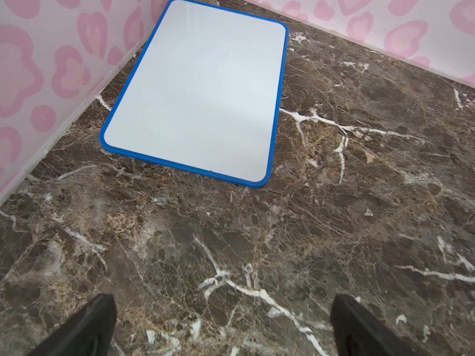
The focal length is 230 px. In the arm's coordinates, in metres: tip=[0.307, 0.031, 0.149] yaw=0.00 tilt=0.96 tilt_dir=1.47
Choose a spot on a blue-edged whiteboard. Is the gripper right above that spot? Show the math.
Blue-edged whiteboard: at (197, 88)
Where the gripper would land: (202, 305)
Error right in the picture: about -0.018 m
Error up in the picture: about 0.252 m
Picture right, in the arm's axes = (cos(yaw), sin(yaw)) = (cos(0.00), sin(0.00)) = (1.000, 0.000)
Picture up, in the arm's axes = (-sin(yaw), cos(yaw)) = (0.000, 1.000)
Move = error right * picture right + error up * picture up = -0.018 * (1.000, 0.000) + 0.252 * (0.000, 1.000) = (-0.018, 0.252) m
New position = tip + move = (0.307, 0.031) + (-0.018, 0.252) = (0.289, 0.283) m
Length of the move = sqrt((-0.018)^2 + 0.252^2) = 0.253 m
Lined up (within 0.02 m)? 0.253 >= 0.02, so no
